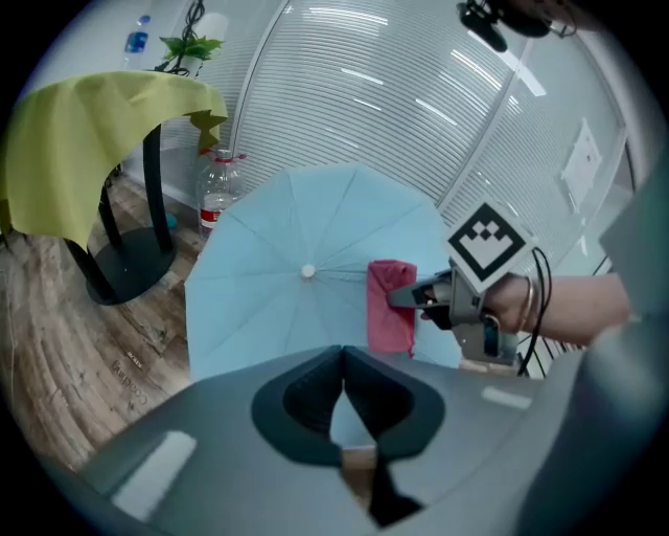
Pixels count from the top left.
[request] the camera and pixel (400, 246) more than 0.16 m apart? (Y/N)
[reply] Y
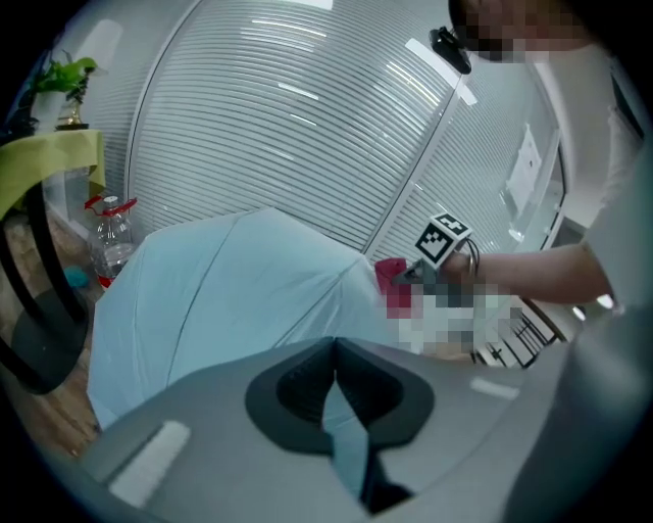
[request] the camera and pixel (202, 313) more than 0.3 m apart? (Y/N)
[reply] N
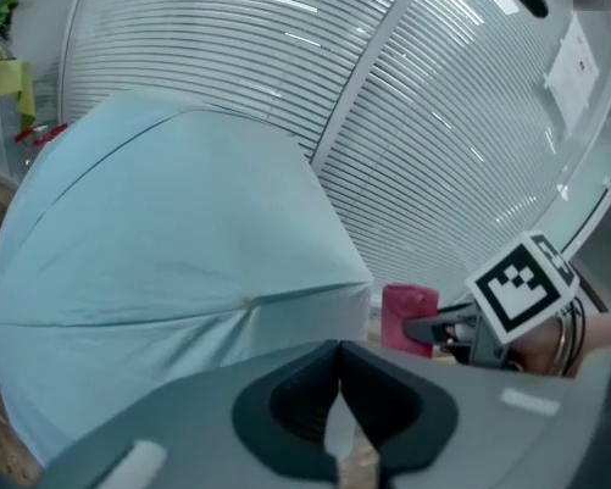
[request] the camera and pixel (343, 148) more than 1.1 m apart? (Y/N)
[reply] N
